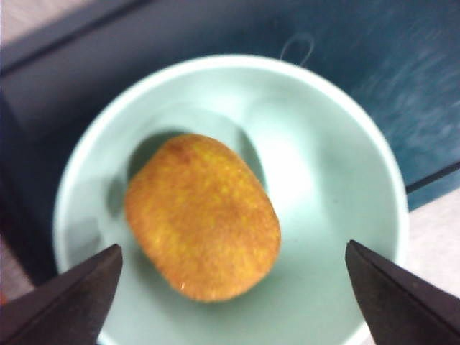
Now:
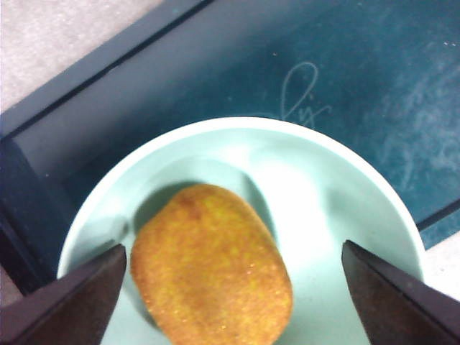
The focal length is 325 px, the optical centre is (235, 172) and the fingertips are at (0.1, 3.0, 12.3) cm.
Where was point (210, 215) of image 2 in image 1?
[199, 159]
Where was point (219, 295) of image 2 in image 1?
[214, 231]
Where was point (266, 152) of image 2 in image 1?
[259, 103]
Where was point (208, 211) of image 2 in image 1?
[196, 155]
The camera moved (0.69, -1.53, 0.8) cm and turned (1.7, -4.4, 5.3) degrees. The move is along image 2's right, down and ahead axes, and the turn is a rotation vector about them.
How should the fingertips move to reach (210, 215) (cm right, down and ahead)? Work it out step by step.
Same point in image 1: (199, 159)
Lens distortion: small
With the camera's turn undone = (199, 159) rotated by (-1.7, 4.4, -5.3) degrees = (223, 171)
Parallax in y = 171 - 215 = -44 px
Pixels from centre = 171 - 172 = -1 px
Depth = (focal length · move down - pixels from centre · move ahead) / parallax = (325 · (-1.53) - (-1) · 0.8) / (-44) = (-497.25 - (-0.8)) / (-44) = -496.45 / (-44) = 11.3 cm
Right of the camera = (x - centre x) · depth / focal length = (210 - 235) · 11.3 / 325 = -0.9 cm
Down from the camera = (y - centre y) · depth / focal length = (215 - 172) · 11.3 / 325 = 1.5 cm
From the fingertips = (right, down, depth) - fingertips = (-0.9, 1.5, 11.3) - (0.1, 3.0, 12.3) = (-1.0, -1.5, -1.0) cm
Between the fingers? maybe
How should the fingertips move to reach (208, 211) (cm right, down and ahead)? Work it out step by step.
Same point in image 1: (196, 155)
Lens distortion: small
With the camera's turn undone = (196, 155) rotated by (-1.7, 4.4, -5.3) degrees = (220, 167)
Parallax in y = 167 - 211 = -44 px
Pixels from centre = 167 - 172 = -5 px
Depth = (focal length · move down - pixels from centre · move ahead) / parallax = (325 · (-1.53) - (-5) · 0.8) / (-44) = (-497.25 - (-4)) / (-44) = -493.25 / (-44) = 11.2 cm
Right of the camera = (x - centre x) · depth / focal length = (208 - 235) · 11.2 / 325 = -0.9 cm
Down from the camera = (y - centre y) · depth / focal length = (211 - 172) · 11.2 / 325 = 1.3 cm
From the fingertips = (right, down, depth) - fingertips = (-0.9, 1.3, 11.2) - (0.1, 3.0, 12.3) = (-1.0, -1.7, -1.1) cm
Between the fingers? no
